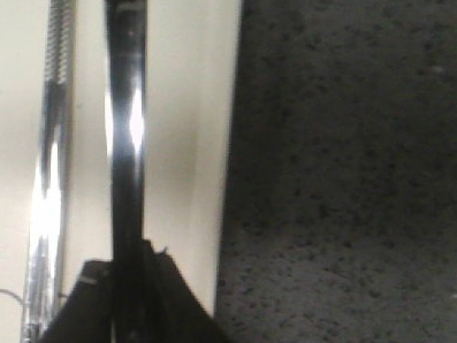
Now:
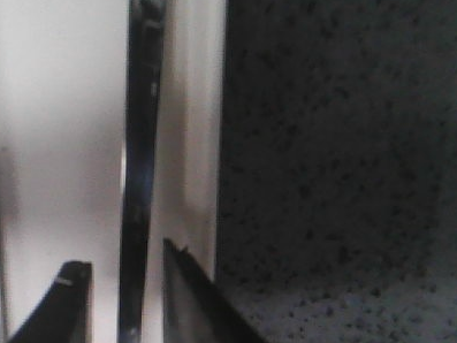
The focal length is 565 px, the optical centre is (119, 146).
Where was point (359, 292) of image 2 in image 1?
[334, 243]
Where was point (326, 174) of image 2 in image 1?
[310, 148]
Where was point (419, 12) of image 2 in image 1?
[376, 36]
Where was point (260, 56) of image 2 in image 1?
[265, 60]
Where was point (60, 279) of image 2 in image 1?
on the gripper
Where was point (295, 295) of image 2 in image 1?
[285, 241]
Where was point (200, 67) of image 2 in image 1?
[222, 61]
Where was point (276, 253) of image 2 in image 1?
[272, 206]
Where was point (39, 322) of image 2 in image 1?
on the gripper
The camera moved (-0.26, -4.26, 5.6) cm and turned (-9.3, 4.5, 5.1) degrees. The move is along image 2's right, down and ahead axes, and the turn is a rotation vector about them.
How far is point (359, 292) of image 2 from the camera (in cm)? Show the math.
Match in image 1: (334, 243)
Lens distortion: small
Corrected for the turn = (334, 243) rotated by (9.3, -4.5, -5.1) degrees = (286, 132)
Disparity in y = 132 − 292 = -160 px
Pixels from centre = 132 − 146 = -14 px
Depth = (focal length × move down − pixels from centre × move ahead) / disparity = (565 × (-4.26) − (-14) × 5.6) / (-160) = (-2406.9 − (-78.4)) / (-160) = -2328.5 / (-160) = 14.6 cm
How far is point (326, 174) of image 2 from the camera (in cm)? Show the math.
Match in image 1: (310, 148)
Lens distortion: small
Corrected for the turn = (310, 148) rotated by (9.3, -4.5, -5.1) degrees = (260, 42)
Disparity in y = 42 − 174 = -132 px
Pixels from centre = 42 − 146 = -104 px
Depth = (focal length × move down − pixels from centre × move ahead) / disparity = (565 × (-4.26) − (-104) × 5.6) / (-132) = (-2406.9 − (-582.4)) / (-132) = -1824.5 / (-132) = 13.8 cm
